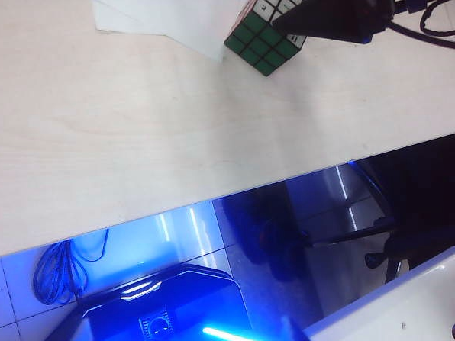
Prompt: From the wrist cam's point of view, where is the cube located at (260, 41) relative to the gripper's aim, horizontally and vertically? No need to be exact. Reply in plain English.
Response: Slide 2 inches to the right and 1 inch up.

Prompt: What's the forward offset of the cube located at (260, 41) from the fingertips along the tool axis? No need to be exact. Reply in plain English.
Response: 11 inches or so.

